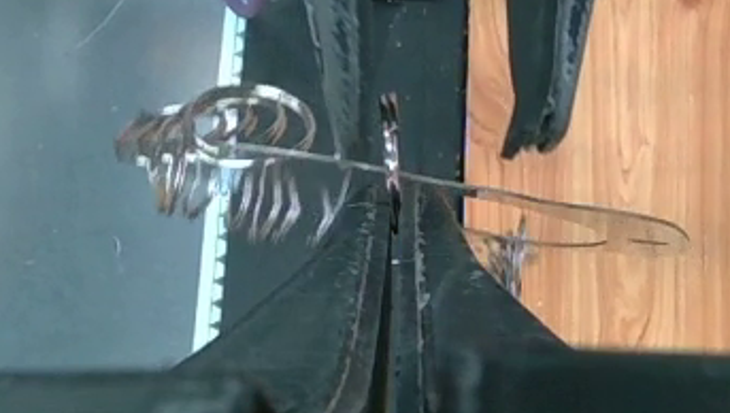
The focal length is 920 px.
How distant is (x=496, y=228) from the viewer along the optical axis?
45.9 centimetres

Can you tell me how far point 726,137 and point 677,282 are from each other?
77mm

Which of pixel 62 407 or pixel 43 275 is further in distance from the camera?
pixel 43 275

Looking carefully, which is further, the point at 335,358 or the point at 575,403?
the point at 335,358

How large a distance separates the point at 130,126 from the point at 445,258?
370 millimetres

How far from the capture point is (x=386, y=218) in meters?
0.126

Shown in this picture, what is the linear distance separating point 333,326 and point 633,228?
1.264 ft

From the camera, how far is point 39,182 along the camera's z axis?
0.493 metres

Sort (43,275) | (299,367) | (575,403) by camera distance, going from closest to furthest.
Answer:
(575,403)
(299,367)
(43,275)

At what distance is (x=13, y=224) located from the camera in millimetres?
492

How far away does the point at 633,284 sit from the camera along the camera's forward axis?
44.7 centimetres

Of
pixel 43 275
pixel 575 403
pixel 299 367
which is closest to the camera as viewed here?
pixel 575 403

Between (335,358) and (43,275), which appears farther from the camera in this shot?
(43,275)

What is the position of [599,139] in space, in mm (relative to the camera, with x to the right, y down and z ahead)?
(119, -34, 458)

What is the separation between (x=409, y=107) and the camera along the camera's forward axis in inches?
18.54

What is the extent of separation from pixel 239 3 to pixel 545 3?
0.378m

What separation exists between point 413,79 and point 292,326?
391 mm

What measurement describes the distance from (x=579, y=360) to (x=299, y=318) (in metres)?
0.059

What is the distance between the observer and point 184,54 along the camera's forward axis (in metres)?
0.490

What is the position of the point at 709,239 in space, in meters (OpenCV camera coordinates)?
(0.168, 0.016, 0.444)

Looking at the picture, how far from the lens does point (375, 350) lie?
8.9 centimetres

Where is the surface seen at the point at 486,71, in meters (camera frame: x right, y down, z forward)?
(0.063, -0.071, 0.470)

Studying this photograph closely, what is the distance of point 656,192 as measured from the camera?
1.479ft
